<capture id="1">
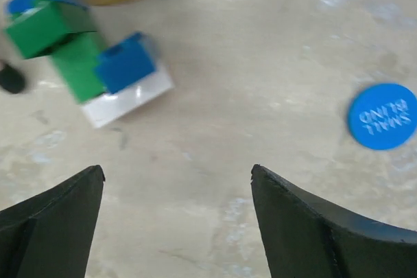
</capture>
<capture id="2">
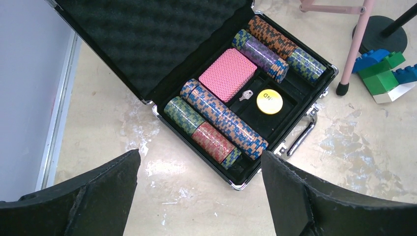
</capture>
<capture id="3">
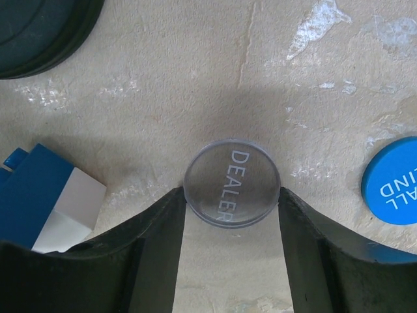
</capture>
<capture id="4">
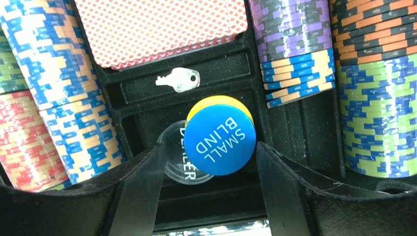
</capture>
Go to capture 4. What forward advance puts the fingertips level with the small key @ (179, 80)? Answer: 4.3 cm
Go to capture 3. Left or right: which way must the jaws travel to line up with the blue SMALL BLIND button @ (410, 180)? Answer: right
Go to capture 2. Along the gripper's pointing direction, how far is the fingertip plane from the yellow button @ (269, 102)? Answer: 21.2 cm
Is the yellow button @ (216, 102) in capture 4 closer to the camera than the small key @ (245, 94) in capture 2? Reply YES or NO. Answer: YES
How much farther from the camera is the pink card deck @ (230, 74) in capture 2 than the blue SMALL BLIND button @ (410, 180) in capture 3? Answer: 25.3 cm
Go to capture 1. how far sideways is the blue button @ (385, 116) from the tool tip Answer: right 15.4 cm
